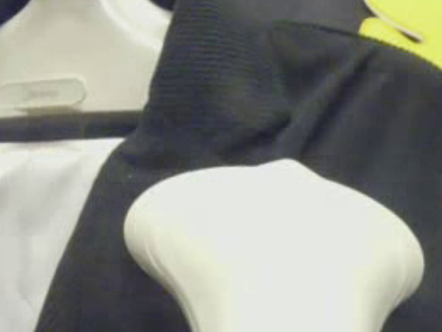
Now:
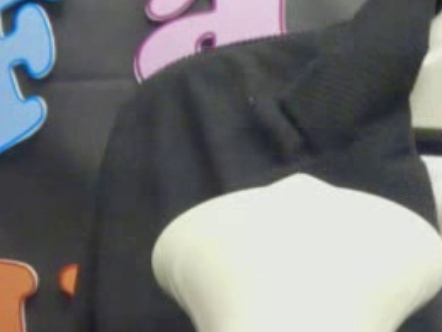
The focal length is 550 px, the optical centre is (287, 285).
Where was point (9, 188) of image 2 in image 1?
out of view
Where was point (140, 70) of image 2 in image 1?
out of view
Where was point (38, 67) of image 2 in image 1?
out of view
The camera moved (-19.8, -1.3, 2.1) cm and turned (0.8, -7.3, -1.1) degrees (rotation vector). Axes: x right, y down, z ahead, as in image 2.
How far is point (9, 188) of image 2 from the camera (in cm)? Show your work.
Match in image 1: out of view, so can't triangulate
Depth ≈ 67.9 cm
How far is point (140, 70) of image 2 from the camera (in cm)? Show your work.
Match in image 1: out of view, so can't triangulate
Depth ≈ 66.3 cm
